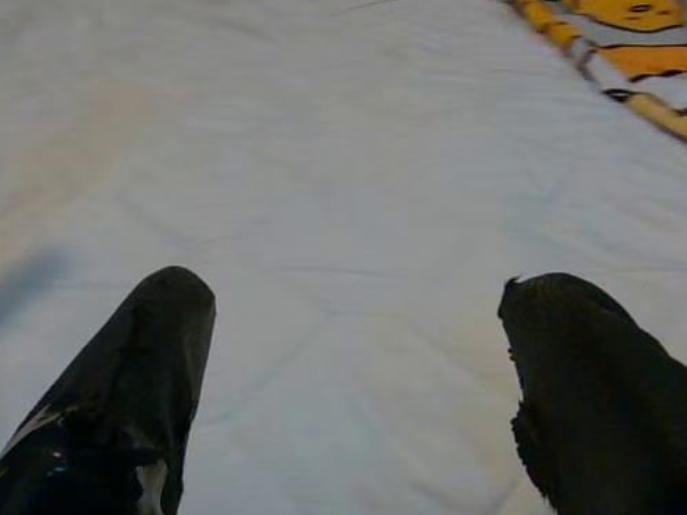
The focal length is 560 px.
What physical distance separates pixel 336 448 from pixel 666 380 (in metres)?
0.21

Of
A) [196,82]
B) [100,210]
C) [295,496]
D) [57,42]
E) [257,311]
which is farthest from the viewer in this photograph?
[57,42]

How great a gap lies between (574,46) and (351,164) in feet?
0.84

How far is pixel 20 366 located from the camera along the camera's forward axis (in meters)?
0.29

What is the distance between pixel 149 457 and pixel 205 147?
0.40 meters

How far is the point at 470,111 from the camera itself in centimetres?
45.3

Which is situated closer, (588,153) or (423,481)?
(423,481)

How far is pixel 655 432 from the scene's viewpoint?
64 millimetres

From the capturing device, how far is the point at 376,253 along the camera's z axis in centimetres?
34.3

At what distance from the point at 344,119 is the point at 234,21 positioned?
10.80 inches

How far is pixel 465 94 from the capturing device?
0.47m

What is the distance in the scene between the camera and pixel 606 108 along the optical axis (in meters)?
0.44

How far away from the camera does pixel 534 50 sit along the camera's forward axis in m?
0.52

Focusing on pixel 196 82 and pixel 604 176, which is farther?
pixel 196 82

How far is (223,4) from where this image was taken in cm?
68.5

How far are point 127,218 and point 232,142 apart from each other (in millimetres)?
110

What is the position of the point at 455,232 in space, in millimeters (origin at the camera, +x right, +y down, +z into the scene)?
(69, -15, 352)

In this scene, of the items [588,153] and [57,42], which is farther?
[57,42]

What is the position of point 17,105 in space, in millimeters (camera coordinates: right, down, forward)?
(-314, -146, 524)

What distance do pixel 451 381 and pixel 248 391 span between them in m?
0.10

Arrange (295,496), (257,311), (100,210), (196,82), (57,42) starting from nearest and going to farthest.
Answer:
1. (295,496)
2. (257,311)
3. (100,210)
4. (196,82)
5. (57,42)

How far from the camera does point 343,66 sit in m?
0.53

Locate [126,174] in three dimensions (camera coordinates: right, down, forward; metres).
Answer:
(-0.165, -0.063, 0.419)
